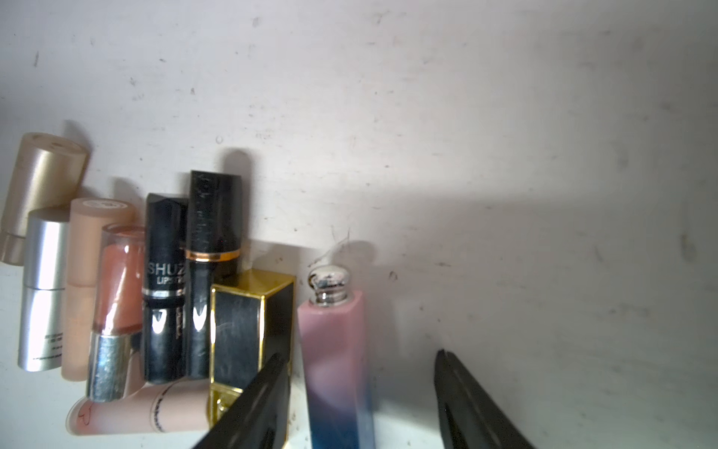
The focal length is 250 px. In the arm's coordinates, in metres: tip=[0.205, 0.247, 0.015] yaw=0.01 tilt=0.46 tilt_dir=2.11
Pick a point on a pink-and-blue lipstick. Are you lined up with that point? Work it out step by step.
Pink-and-blue lipstick: at (334, 350)
Where the gripper would land: (362, 366)
Error right in the picture ≈ -0.008 m
Error up in the picture ≈ 0.009 m
Picture right, in the arm's axes = (cos(yaw), sin(yaw)) = (cos(0.01), sin(0.01)) = (1.000, 0.010)
Picture up, in the arm's axes = (-sin(yaw), cos(yaw)) = (-0.010, 1.000)
Move = error right * picture right + error up * picture up = -0.008 * (1.000, 0.010) + 0.009 * (-0.010, 1.000) = (-0.008, 0.009) m
Target = tip + move = (0.205, 0.247) + (-0.008, 0.009) = (0.197, 0.256) m
Distance to move = sqrt((-0.008)^2 + 0.009^2) = 0.012 m
Lined up (within 0.02 m)? 0.012 < 0.02, so yes
